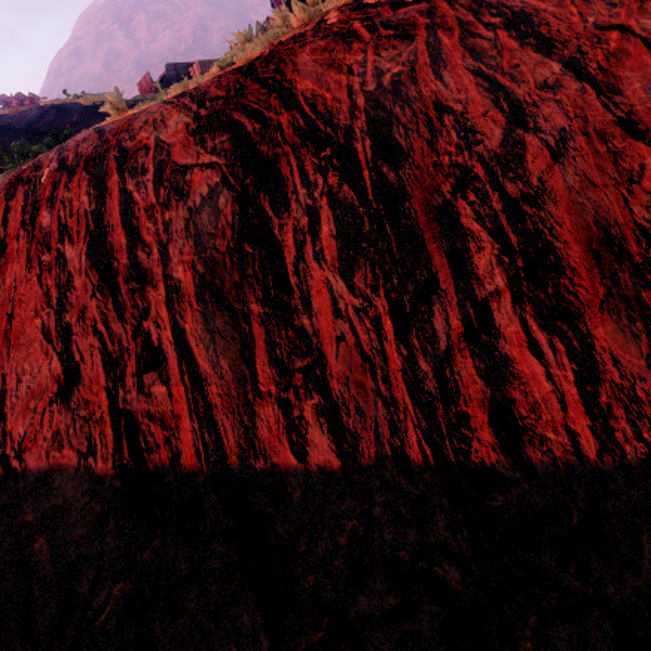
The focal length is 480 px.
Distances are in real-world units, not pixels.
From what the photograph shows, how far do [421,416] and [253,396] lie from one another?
1177 millimetres

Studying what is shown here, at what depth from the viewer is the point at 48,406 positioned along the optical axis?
3.83m

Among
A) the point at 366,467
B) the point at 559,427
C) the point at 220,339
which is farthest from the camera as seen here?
the point at 220,339

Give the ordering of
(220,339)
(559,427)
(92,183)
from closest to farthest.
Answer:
(559,427) → (220,339) → (92,183)

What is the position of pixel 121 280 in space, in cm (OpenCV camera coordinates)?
(-167, -38, 378)

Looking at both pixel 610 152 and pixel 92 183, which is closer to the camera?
pixel 610 152

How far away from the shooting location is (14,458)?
3.80 meters

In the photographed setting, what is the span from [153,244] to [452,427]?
2550 mm

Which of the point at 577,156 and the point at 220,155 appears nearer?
the point at 577,156

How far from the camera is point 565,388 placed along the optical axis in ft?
9.41

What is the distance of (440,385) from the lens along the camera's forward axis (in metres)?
3.09

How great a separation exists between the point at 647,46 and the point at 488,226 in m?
1.55

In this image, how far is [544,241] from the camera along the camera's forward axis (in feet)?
9.54

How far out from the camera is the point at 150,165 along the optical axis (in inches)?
149

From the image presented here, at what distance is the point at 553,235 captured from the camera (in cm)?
289

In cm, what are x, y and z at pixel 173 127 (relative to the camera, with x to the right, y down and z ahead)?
(-133, -174, 395)

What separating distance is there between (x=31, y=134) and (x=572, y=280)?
13242 millimetres

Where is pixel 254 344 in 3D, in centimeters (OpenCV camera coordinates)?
(-52, 13, 348)

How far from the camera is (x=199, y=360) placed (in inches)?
136

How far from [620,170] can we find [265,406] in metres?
2.74

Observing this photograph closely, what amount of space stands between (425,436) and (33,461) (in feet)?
9.90

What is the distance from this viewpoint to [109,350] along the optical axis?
3725 millimetres

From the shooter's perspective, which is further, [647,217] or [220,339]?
[220,339]
